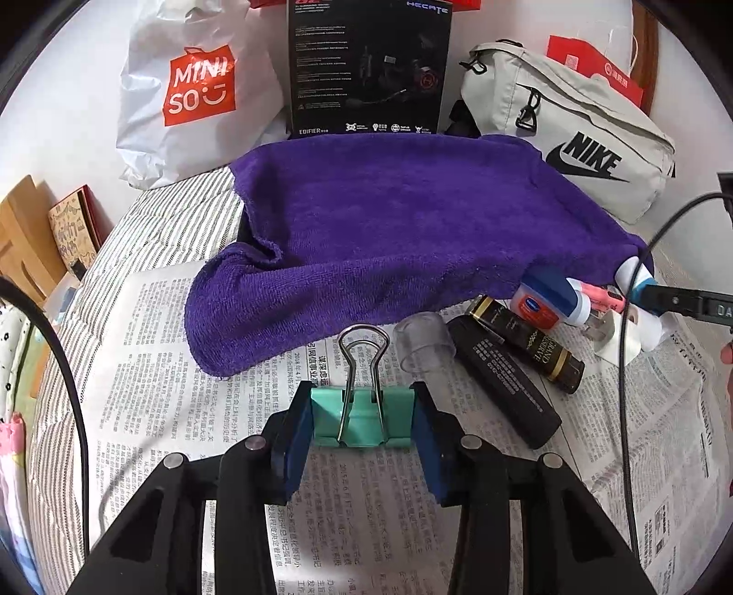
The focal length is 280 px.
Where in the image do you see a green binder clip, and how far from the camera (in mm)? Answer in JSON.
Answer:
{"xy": [362, 419], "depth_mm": 104}

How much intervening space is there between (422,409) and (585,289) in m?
0.159

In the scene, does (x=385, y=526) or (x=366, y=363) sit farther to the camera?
(x=366, y=363)

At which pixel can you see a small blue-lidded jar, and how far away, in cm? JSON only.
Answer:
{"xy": [545, 298], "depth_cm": 12.9}

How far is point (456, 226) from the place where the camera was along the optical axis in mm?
200

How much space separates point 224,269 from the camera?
11.8cm

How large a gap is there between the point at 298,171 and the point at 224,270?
0.170 m

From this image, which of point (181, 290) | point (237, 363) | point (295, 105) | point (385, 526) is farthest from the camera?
point (295, 105)

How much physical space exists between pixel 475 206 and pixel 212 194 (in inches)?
10.33

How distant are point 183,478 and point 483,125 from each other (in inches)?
19.21

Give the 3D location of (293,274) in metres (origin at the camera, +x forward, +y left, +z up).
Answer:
(0.119, 0.030, 0.019)

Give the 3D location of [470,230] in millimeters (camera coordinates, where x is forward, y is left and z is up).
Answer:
(199, -83, 68)

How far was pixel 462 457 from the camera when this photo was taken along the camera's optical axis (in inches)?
2.64

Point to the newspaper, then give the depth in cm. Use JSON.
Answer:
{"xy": [183, 366], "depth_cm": 12.9}

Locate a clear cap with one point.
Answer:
(424, 341)

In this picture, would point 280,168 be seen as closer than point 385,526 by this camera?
No

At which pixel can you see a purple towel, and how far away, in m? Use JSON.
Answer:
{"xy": [403, 220], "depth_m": 0.201}

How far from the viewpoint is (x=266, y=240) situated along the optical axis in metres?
0.153

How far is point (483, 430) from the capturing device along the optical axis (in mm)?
114

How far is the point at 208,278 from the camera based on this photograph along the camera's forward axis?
0.117 metres

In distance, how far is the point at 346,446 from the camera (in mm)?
111

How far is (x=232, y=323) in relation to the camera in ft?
0.382
